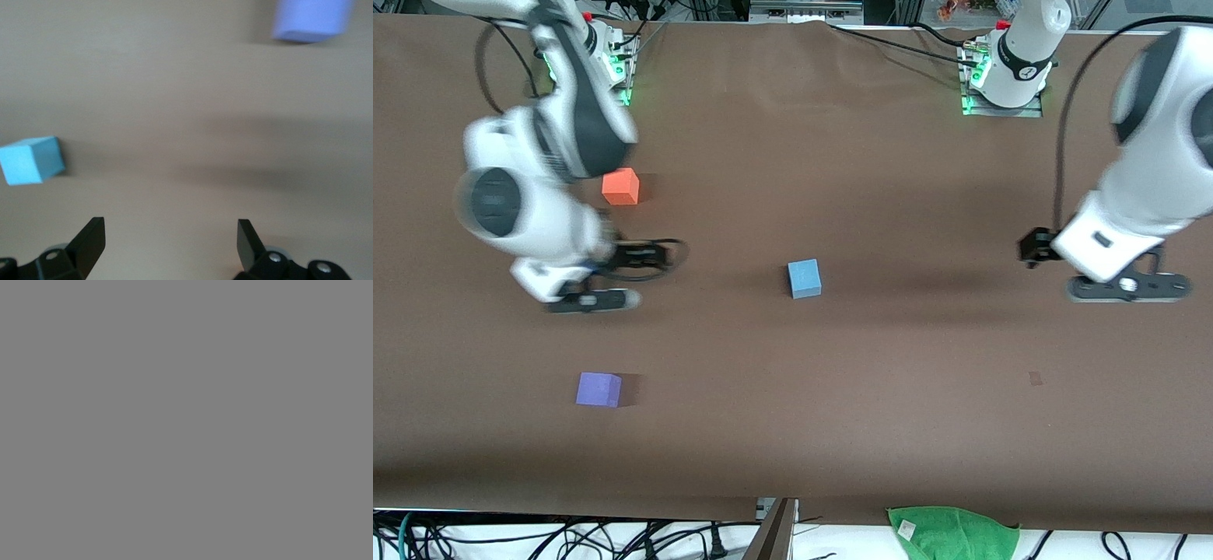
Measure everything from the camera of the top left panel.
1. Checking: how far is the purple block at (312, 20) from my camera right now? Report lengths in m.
Depth: 0.257 metres.
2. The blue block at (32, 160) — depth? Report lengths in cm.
Close to 34.6 centimetres.
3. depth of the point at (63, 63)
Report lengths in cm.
I'd estimate 35.4 centimetres.
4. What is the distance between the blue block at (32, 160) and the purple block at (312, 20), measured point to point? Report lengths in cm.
It comes to 42.8 centimetres.
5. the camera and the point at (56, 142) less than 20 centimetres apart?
Nope
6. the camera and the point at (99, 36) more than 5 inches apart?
Yep
